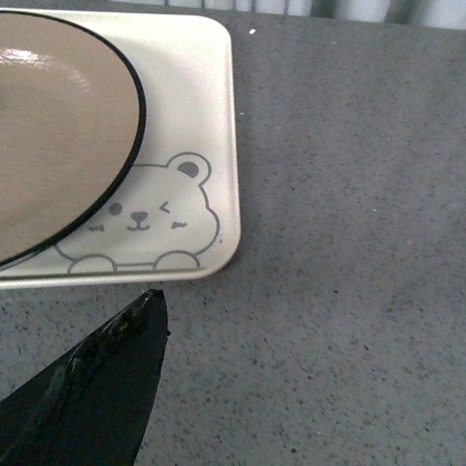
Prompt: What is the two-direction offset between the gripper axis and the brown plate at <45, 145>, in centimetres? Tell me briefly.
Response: Shift 18.9 centimetres to the left and 5.0 centimetres down.

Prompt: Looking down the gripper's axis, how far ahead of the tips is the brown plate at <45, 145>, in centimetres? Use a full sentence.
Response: Depth-wise, along the approach, the brown plate at <45, 145> lies in front of the fingers by 21.6 centimetres.

